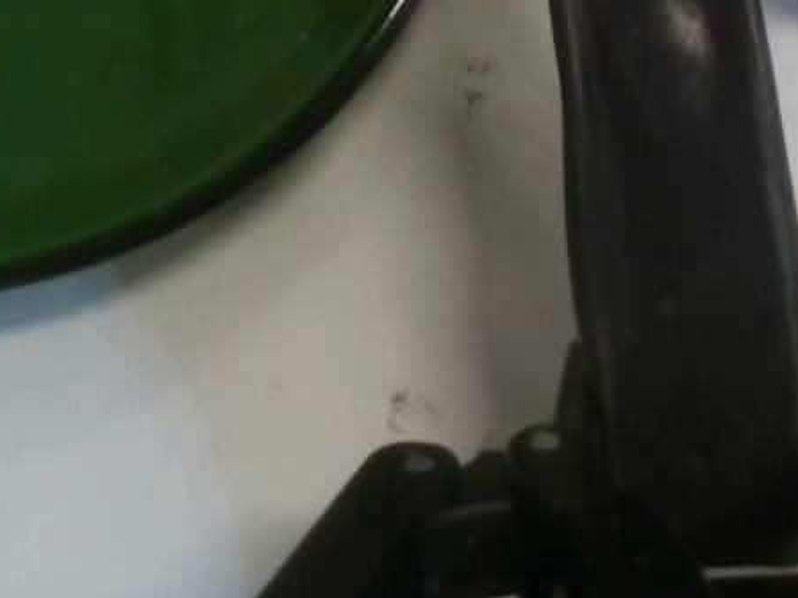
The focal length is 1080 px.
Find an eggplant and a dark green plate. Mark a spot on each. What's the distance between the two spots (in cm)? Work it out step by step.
Eggplant: at (684, 245), depth ≈ 15.9 cm
Dark green plate: at (157, 4), depth ≈ 25.1 cm
Offset in the image plane ≈ 11.9 cm
Depth offset = 25.1 − 15.9 = 9.2 cm
Total distance = √(offset in the image plane² + depth offset²) = √(11.9² + 9.2²) = 15.0 cm
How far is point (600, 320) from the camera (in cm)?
15.9
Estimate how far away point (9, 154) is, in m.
0.241
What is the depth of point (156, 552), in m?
0.224
